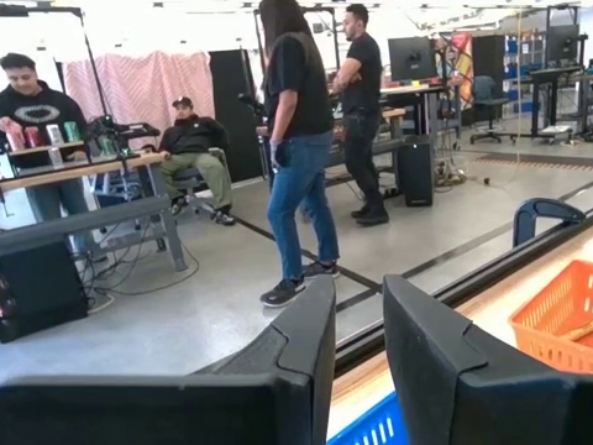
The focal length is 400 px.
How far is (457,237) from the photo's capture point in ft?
9.15

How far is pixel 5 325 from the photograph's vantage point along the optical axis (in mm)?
2324

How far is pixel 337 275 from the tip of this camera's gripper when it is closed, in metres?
2.50

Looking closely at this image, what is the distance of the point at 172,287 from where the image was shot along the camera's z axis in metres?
2.71

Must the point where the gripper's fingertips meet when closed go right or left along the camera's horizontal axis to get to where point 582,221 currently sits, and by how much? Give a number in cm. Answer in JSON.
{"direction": "right", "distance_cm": 41.5}

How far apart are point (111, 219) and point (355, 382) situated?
2.50 meters

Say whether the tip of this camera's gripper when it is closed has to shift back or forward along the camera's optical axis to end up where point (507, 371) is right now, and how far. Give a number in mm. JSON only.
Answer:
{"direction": "back", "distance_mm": 52}

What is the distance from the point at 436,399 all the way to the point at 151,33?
4.13m

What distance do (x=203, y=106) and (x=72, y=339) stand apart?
2.38 m

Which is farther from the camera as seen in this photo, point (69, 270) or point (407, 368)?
point (69, 270)

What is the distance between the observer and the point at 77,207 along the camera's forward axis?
268.4cm

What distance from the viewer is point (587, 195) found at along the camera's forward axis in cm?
310.3

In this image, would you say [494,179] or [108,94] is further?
[494,179]

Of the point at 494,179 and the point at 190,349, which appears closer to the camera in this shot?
the point at 190,349

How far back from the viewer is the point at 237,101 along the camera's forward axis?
13.899ft

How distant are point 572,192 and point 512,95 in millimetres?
1939

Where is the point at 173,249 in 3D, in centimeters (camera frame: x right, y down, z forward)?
(-84.4, 18.5, 283.8)

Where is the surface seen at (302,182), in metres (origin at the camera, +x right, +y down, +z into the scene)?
(0.031, -0.193, 1.933)

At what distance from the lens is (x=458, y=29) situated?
4.34 m

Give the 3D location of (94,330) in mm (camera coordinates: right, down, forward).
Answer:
(-1134, 611, 2327)

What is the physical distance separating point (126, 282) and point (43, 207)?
710mm

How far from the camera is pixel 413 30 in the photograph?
4257 millimetres

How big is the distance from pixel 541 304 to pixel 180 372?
69.52 inches

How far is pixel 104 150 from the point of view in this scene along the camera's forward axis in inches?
100.91

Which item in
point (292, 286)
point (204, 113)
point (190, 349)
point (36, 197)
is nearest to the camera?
point (190, 349)

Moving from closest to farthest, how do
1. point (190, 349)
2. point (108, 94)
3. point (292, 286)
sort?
point (190, 349), point (292, 286), point (108, 94)

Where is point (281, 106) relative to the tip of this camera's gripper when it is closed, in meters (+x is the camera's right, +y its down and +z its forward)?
(-0.082, -0.525, 1.656)
